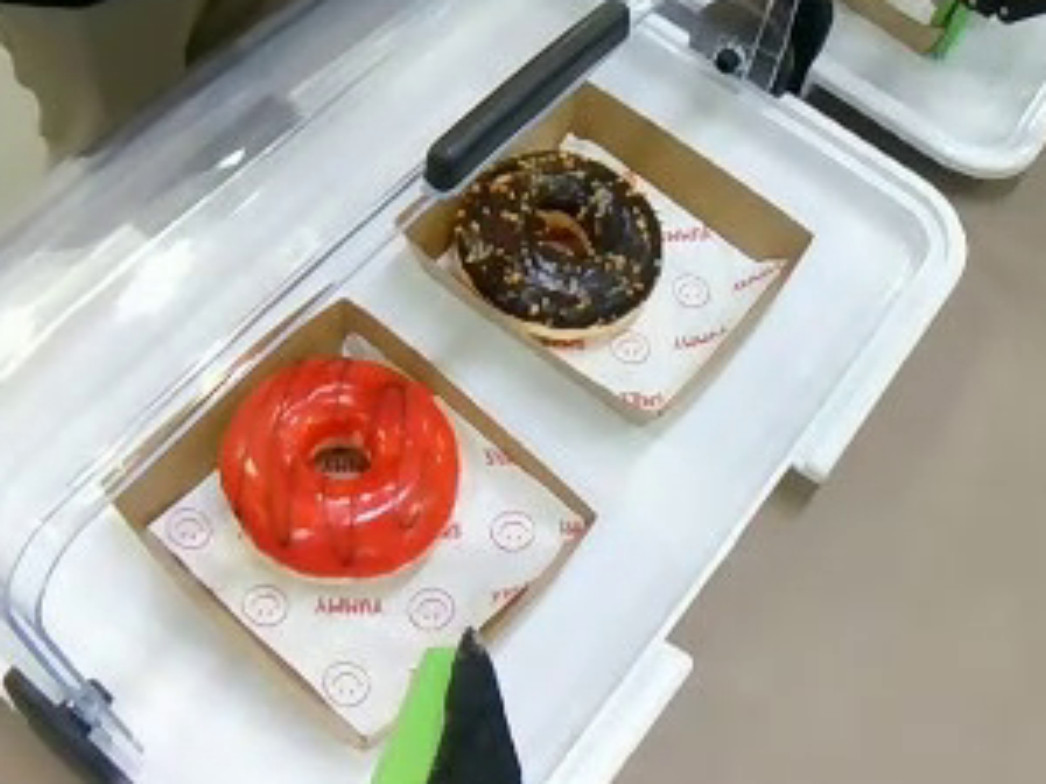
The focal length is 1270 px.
[request] Spin the picture a full turn in its own plane. Which side of the chocolate donut @ (561, 239) is the red-glazed donut @ (341, 460) on then, left or right?
[reply] left
[request] After turning this image a quarter turn clockwise, is the chocolate donut @ (561, 239) above or below the red-glazed donut @ (341, 460)?
[reply] below
